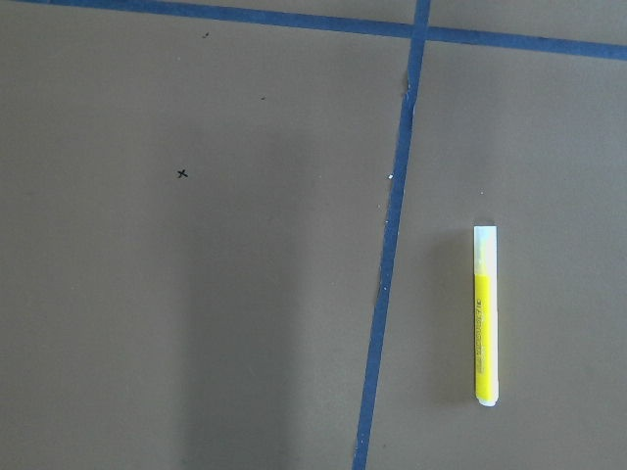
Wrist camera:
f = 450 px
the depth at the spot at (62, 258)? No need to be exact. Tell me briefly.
Somewhere near 14 inches.

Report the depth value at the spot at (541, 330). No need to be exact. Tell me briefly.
About 13 inches from the camera.

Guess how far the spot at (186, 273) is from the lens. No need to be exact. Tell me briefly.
Looks like 14 inches.

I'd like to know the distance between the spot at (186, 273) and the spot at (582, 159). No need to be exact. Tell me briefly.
Estimated: 12 inches.

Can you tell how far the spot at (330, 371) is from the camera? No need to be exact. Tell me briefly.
14 inches.

